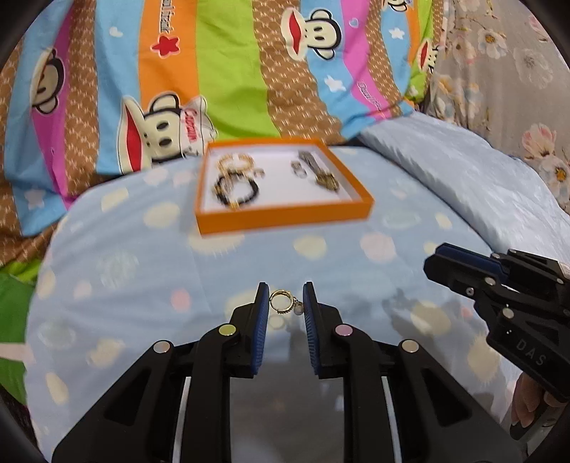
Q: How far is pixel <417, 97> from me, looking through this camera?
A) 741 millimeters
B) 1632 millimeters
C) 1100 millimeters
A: A)
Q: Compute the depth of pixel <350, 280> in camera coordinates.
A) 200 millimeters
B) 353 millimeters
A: A)
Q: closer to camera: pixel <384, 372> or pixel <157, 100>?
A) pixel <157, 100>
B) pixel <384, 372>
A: B)
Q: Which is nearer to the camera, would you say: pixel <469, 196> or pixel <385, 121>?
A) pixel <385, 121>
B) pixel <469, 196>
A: B)
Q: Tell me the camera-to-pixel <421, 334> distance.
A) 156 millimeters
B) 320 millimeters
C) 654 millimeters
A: A)
